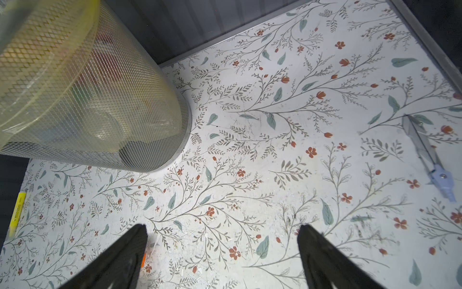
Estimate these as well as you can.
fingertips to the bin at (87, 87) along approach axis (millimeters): 122
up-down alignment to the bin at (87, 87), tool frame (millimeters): up by 58
